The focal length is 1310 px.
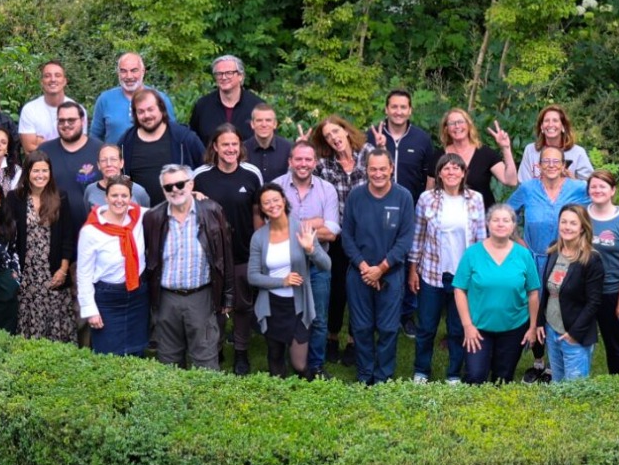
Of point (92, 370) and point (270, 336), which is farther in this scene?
point (270, 336)

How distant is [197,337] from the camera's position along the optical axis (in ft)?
28.1

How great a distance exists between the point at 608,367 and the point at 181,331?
121 inches

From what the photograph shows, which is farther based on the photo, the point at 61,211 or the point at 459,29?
the point at 459,29

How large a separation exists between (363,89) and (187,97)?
1779mm

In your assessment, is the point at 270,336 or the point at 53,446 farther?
the point at 270,336

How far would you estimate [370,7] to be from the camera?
1416 centimetres

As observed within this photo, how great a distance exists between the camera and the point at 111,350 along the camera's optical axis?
8.55 m

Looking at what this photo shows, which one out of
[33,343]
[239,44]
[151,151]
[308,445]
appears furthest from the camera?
[239,44]

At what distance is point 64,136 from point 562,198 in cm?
349

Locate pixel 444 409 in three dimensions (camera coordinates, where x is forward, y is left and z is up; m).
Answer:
(7.19, -0.73, -0.96)

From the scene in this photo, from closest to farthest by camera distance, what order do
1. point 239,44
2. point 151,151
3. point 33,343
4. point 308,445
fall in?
point 308,445 → point 33,343 → point 151,151 → point 239,44

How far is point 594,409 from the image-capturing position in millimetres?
7268

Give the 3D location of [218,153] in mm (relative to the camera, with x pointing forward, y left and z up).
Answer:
(8976, 625, 543)

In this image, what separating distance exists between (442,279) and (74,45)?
281 inches

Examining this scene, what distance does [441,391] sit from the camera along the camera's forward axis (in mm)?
7454

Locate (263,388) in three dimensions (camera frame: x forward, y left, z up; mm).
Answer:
(7390, 260, -880)

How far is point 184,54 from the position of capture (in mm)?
12410

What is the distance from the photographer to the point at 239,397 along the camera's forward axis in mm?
7214

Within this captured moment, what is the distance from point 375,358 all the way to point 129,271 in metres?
1.96

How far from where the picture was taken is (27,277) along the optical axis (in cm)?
878

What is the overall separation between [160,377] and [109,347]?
4.16 feet

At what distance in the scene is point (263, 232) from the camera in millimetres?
8747
